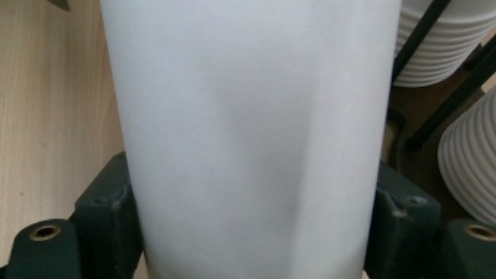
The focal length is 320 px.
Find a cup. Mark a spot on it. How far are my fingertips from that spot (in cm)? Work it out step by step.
Where the fingertips would meet: at (240, 171), depth ≈ 11.2 cm
Cup: at (242, 153), depth ≈ 5.6 cm
Forward = object depth - fingertip depth = 5.6 - 11.2 = -5.6 cm
Right of the fingertips ≈ -0.4 cm
Down from the fingertips ≈ -0.6 cm
Total distance = √(forward² + right² + down²) = √((-5.6)² + (-0.4)² + (-0.6)²) = 5.6 cm
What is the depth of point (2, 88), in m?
0.233
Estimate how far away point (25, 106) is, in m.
0.224
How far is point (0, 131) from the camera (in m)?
0.215
